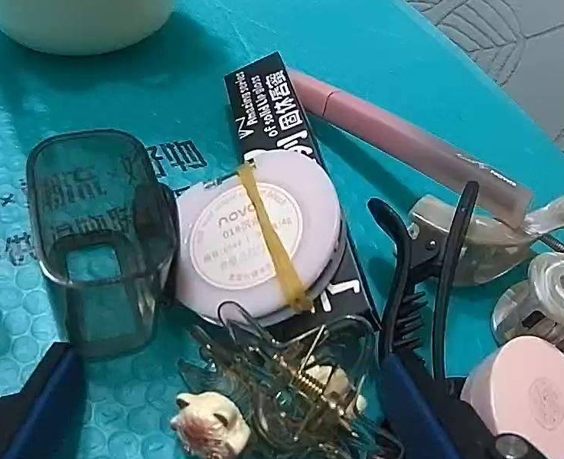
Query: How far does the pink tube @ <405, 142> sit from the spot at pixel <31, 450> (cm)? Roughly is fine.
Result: The segment joining the spot at pixel <31, 450> and the pink tube @ <405, 142> has a length of 16cm.
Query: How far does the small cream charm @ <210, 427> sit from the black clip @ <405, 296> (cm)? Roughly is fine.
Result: The segment joining the black clip @ <405, 296> and the small cream charm @ <210, 427> has a length of 7cm.
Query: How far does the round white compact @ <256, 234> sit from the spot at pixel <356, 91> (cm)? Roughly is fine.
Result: The segment joining the spot at pixel <356, 91> and the round white compact @ <256, 234> has a length of 14cm.
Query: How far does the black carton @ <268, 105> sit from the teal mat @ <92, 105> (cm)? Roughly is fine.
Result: The segment joining the teal mat @ <92, 105> and the black carton @ <268, 105> has a length of 7cm.
